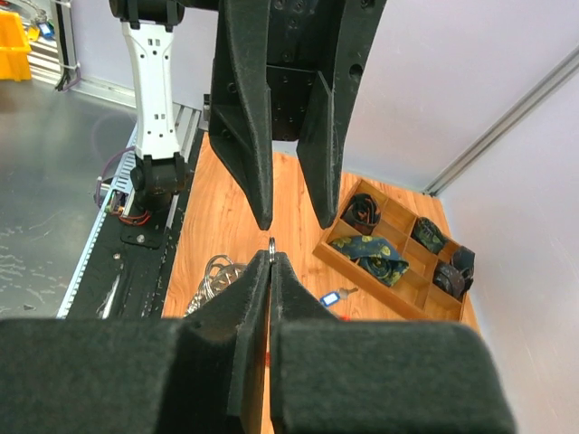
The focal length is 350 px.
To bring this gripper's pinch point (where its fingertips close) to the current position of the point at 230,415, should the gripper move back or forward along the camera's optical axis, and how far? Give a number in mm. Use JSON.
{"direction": "back", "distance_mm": 89}

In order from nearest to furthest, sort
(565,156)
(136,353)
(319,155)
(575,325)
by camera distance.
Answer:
(136,353)
(319,155)
(575,325)
(565,156)

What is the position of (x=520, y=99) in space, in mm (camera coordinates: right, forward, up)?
(567, 844, 278)

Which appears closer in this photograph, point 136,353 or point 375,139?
point 136,353

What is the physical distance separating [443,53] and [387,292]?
1.741 ft

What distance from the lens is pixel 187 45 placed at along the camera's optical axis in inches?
29.77

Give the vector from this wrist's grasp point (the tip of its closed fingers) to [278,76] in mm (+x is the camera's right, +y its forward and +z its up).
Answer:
(2, 50, 98)

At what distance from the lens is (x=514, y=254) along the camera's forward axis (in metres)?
0.79

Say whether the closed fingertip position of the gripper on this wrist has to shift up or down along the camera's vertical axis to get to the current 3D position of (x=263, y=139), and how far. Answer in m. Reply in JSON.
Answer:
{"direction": "up", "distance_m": 0.056}

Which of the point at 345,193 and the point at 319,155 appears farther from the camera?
the point at 345,193

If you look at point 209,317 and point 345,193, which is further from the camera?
point 345,193

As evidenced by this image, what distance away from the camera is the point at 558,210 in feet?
2.37

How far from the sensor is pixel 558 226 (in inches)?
28.17

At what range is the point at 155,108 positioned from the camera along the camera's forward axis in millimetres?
529

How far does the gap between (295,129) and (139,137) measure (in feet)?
1.32

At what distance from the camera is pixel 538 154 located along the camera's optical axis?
796mm

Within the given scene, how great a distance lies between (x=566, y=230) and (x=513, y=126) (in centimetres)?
30.7

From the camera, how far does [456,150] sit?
38.43 inches

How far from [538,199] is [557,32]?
0.35 meters

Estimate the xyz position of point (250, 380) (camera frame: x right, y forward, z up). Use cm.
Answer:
(-0.7, 6.4, -3.0)

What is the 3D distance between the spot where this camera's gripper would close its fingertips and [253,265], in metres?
0.03

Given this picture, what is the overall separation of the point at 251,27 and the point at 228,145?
0.07 meters

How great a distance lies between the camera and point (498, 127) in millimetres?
896

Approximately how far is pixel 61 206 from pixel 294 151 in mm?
559

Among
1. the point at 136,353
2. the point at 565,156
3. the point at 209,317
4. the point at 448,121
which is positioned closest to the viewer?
the point at 136,353

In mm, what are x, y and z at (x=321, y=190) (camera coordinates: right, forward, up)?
(18, 187, 13)

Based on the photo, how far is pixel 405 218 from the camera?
89.3cm
